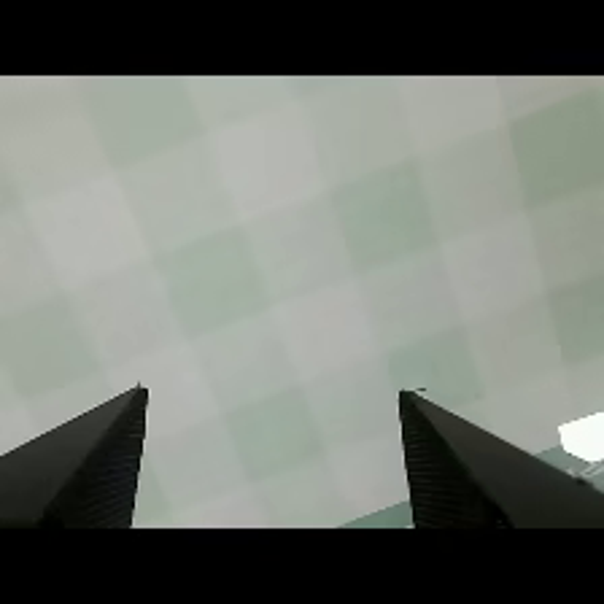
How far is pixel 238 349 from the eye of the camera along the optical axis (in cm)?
29.0

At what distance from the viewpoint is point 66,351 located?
284mm

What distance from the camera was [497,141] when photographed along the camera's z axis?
0.894 feet

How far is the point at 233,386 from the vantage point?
0.295m

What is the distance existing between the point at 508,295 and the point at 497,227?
1.25 inches

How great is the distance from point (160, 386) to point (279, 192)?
0.101m

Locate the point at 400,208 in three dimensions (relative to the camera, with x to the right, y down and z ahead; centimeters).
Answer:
(5.1, -4.4, 27.8)

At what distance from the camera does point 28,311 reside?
277mm

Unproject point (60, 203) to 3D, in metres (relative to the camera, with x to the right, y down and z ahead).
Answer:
(-0.090, -0.045, 0.265)

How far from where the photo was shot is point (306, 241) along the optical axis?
0.913 ft

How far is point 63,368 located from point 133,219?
7.4 centimetres

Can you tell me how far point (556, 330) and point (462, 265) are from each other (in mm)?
57

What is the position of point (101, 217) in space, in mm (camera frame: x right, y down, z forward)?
(-75, -40, 268)

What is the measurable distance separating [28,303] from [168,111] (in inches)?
3.95

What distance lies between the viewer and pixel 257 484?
310mm

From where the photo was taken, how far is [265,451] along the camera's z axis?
306mm

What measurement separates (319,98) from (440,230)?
77mm

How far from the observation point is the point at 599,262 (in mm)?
292
